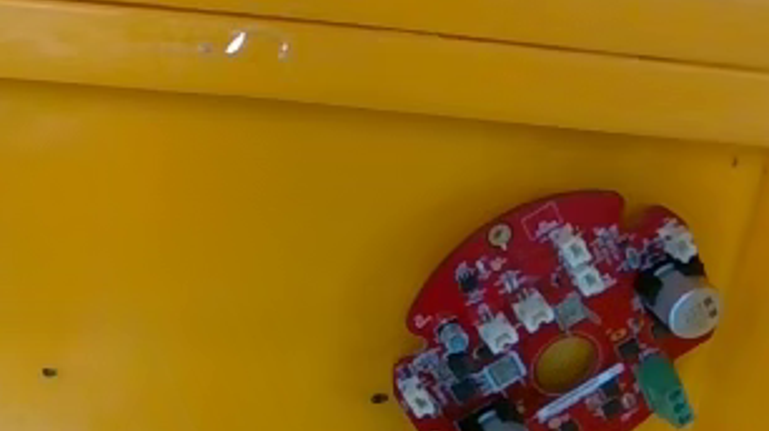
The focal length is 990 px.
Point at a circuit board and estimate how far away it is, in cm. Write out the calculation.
Location: (567, 329)
Edge pixels: (393, 387), (705, 278)
Size in the image = sqrt((705 - 393)^2 + (387 - 278)^2) = 330 px
Physical size: about 8.8 cm
Distance = focal length * physical size / size in the image = 990 * 8.8 / 330 = 26.4 cm
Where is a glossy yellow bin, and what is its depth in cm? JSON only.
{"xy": [83, 28], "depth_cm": 18.2}
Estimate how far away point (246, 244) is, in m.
0.27
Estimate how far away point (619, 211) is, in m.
0.26
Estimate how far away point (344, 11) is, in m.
0.18
